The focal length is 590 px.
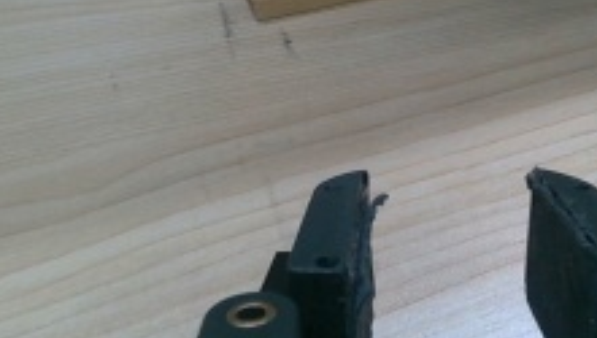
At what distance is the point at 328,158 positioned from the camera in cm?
19.2

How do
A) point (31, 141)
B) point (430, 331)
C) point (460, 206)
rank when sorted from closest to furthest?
point (430, 331) < point (460, 206) < point (31, 141)

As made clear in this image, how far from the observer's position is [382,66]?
21.7cm

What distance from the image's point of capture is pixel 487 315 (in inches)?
5.99

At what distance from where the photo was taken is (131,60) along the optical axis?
226mm

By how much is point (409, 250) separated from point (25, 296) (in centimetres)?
10.5

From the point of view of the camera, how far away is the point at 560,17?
23.0cm

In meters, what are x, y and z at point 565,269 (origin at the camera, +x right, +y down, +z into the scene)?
(0.039, 0.015, 0.080)

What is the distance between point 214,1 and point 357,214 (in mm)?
178

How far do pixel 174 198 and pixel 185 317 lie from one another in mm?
40

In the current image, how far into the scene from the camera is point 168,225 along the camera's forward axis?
7.07 inches

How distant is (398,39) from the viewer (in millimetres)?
226

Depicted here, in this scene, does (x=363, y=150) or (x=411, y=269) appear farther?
(x=363, y=150)

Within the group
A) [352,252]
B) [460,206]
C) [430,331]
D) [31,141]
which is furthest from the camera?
[31,141]

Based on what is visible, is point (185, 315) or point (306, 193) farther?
point (306, 193)

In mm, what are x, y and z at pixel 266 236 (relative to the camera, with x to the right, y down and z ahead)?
(-9, 20, 174)

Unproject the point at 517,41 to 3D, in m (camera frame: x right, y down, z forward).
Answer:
(0.086, -0.050, 0.222)

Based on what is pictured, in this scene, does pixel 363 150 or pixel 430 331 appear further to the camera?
pixel 363 150

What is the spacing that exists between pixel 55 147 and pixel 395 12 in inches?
5.29

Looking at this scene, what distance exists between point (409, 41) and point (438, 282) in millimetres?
104

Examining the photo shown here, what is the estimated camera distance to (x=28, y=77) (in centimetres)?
22.4

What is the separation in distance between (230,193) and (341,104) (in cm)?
5.1

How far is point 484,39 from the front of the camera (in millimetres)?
224
